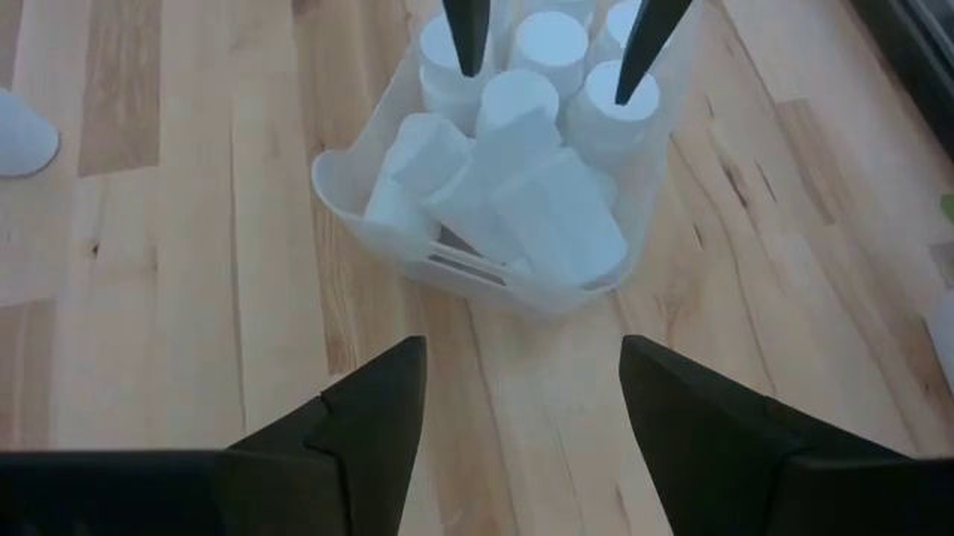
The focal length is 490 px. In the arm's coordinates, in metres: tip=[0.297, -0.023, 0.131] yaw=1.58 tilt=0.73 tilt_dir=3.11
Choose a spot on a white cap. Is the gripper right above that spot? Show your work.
White cap: pixel (517, 91)
Spot straight below the gripper: (489, 410)
Gap right in the picture ≈ 0.008 m
Gap up in the picture ≈ 0.135 m
Picture right, in the arm's axes = (cos(yaw), sin(yaw)) = (cos(1.58), sin(1.58)) = (-0.009, 1.000)
Picture up, in the arm's axes = (-sin(yaw), cos(yaw)) = (-1.000, -0.009)
Move = gap right × picture right + gap up × picture up = 0.008 × (-0.009, 1.000) + 0.135 × (-1.000, -0.009) = (-0.135, 0.007) m
Goal = tip + move = (0.297, -0.023) + (-0.135, 0.007) = (0.162, -0.016) m
Distance to move = √((-0.135)² + 0.007²) = 0.135 m
Lined up (within 0.02 m)? 0.135 ≥ 0.02, so no
